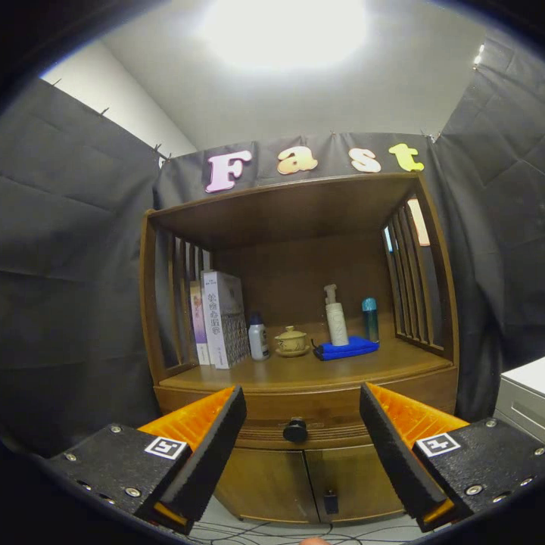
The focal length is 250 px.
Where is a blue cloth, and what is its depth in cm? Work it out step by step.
Position in the image: (347, 349)
Endpoints: (315, 354), (376, 342)
Size in the image = √((376 - 315)² + (354 - 342)²) = 62 px
Actual size ≈ 14.1 cm
Distance from the camera = focal length × actual size / size in the image = 250 × 14.1 / 62 = 56.9 cm
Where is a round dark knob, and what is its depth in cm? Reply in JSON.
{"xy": [295, 431], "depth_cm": 30.5}
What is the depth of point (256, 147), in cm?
135.8
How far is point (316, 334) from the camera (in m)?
0.697
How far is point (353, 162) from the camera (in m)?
1.281
